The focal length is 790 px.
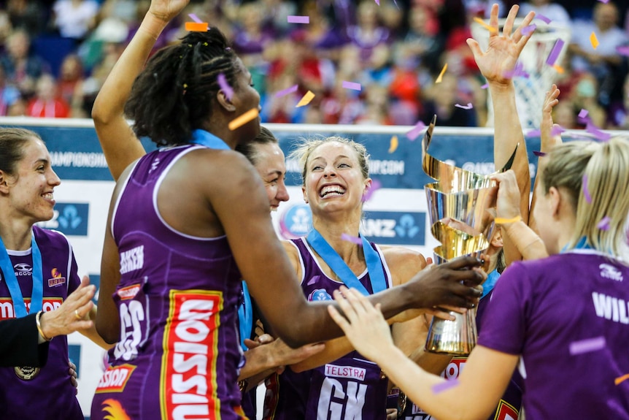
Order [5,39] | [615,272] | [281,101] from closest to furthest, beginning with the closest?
1. [615,272]
2. [281,101]
3. [5,39]

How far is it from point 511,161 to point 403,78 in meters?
4.84

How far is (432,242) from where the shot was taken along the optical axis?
4664 millimetres

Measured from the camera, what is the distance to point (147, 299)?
222 cm

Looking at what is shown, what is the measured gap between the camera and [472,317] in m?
2.63

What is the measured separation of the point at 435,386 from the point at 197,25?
4.47 ft

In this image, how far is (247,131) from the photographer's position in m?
2.45

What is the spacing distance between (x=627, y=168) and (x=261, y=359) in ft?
4.61

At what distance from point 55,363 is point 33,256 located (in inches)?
18.0

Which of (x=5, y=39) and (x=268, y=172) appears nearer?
(x=268, y=172)

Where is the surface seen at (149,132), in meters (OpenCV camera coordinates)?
(-0.51, -0.24, 2.43)

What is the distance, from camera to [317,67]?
25.8 feet

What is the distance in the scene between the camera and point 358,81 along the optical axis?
7648 millimetres

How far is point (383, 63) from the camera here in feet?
25.7

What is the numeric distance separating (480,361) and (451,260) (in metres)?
0.47

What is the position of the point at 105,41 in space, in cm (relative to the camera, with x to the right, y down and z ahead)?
(-238, -192, 900)

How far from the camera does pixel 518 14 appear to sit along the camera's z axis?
8219 mm

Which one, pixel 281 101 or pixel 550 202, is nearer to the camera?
pixel 550 202

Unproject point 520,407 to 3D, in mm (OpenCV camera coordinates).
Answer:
(869, 831, 3328)

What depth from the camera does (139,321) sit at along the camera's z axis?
2.24 meters

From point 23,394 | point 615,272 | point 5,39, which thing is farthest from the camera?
point 5,39

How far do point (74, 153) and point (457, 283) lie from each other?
3.28 m

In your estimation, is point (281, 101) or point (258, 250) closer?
point (258, 250)
